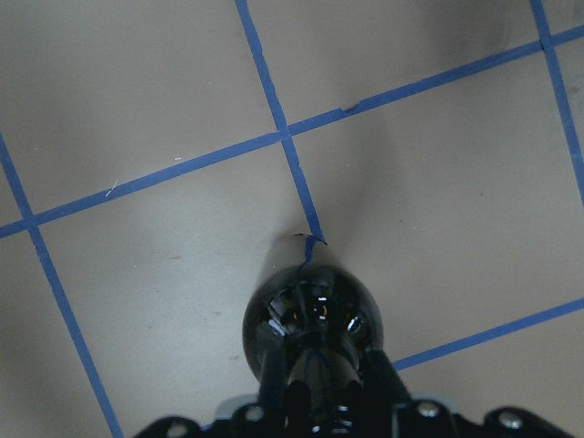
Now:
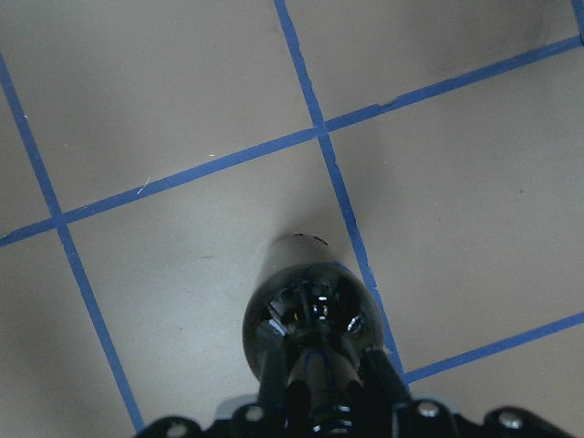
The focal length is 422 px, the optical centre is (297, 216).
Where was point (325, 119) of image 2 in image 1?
[288, 123]
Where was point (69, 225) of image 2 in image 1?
[40, 227]
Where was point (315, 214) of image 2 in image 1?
[279, 216]
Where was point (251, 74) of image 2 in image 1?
[215, 79]
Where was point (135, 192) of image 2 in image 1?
[104, 194]
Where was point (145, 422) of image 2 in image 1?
[117, 417]
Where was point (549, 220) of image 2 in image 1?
[509, 221]
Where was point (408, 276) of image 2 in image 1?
[371, 276]
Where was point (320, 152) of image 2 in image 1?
[284, 156]
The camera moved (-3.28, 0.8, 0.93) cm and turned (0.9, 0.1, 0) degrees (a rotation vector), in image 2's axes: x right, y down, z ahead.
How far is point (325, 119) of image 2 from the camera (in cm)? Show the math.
In image 1: (288, 123)
Lens distortion: small
Corrected for the turn = (288, 123) rotated by (-0.9, -0.1, 0) degrees = (287, 130)
Shift in x = 287 - 325 = -38 px
Pixels from centre = 287 - 297 = -10 px
Depth = (focal length * move right - pixels from centre * move ahead) / shift = (422 * (-3.28) - (-10) * 0.93) / (-38) = (-1384.16 - (-9.3)) / (-38) = -1374.86 / (-38) = 36.2 cm
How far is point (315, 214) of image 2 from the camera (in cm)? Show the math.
In image 1: (279, 216)
Lens distortion: small
Corrected for the turn = (279, 216) rotated by (-0.9, -0.1, 0) degrees = (278, 223)
Shift in x = 278 - 315 = -37 px
Pixels from centre = 278 - 297 = -19 px
Depth = (focal length * move right - pixels from centre * move ahead) / shift = (422 * (-3.28) - (-19) * 0.93) / (-37) = (-1384.16 - (-17.67)) / (-37) = -1366.49 / (-37) = 36.9 cm
